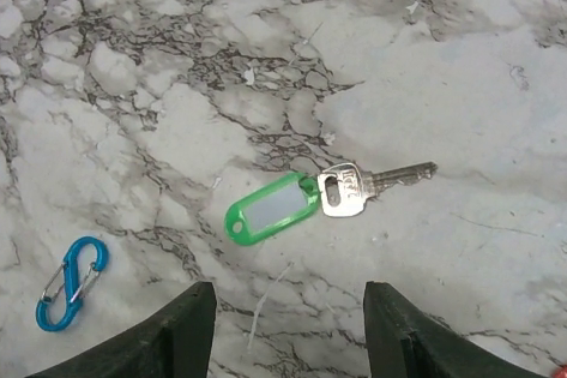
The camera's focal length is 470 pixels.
Operator: Counting sideways only, which of the blue clip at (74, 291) or the green-tagged key at (285, 201) sits farther from the left side of the frame?
(1) the blue clip (2) the green-tagged key
Robot: 2
Operator: From the camera's view, which of the two is not the leftmost: the blue clip or the green-tagged key at (285, 201)?
(1) the blue clip (2) the green-tagged key
Robot: 2
